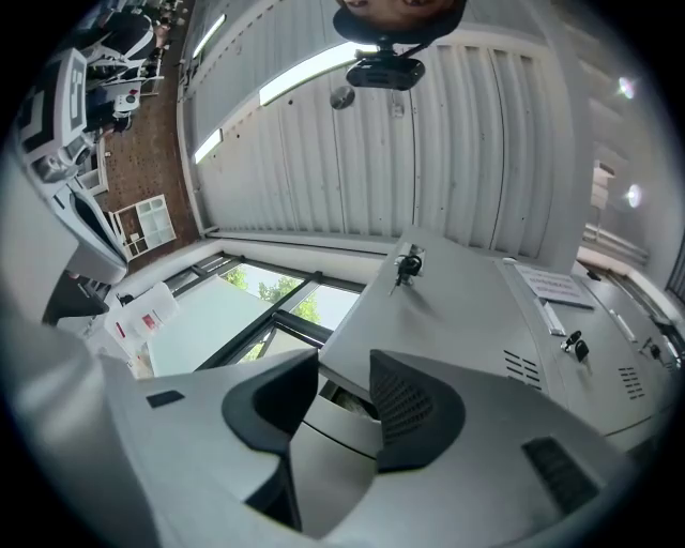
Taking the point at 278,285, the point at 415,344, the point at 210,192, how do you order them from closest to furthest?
the point at 415,344 → the point at 278,285 → the point at 210,192

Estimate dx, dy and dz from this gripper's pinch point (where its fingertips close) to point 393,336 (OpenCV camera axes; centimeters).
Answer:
(4.8, 0.2, 1.9)

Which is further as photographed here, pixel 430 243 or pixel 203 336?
pixel 203 336

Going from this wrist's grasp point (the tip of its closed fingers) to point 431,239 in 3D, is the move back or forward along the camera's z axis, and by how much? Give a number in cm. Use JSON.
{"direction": "forward", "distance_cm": 11.9}

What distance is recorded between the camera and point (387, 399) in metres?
0.078

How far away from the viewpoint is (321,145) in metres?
1.420

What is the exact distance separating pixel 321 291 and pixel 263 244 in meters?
1.216

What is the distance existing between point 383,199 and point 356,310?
152.3 cm

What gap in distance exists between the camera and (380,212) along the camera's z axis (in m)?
1.514

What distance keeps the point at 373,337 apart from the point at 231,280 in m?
2.611

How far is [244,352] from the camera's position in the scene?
1.016 meters

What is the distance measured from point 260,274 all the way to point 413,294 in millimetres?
2415

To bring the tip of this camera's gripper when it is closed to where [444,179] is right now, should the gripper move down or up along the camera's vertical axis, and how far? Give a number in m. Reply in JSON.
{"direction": "up", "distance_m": 0.806}

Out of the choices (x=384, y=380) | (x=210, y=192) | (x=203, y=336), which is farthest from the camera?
(x=210, y=192)

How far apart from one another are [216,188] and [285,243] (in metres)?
2.408

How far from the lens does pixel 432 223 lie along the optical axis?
4.350ft

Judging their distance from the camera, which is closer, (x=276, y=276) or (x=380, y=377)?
(x=380, y=377)

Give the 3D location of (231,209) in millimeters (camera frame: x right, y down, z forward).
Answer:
(-2216, -1212, 2717)

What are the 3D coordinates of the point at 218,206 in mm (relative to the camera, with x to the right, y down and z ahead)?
(-2770, -1431, 2927)

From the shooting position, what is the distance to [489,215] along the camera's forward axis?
41.17 inches

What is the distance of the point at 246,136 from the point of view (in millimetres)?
1755

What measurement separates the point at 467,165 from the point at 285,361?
5.289 feet

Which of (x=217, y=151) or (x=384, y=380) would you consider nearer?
(x=384, y=380)

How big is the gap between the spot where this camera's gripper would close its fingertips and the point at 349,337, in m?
0.022

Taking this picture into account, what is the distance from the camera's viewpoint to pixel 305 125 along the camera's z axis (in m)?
1.373

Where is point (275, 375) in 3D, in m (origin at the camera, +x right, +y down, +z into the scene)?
(-0.032, 0.049, 0.064)

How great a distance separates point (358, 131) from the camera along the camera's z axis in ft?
3.964
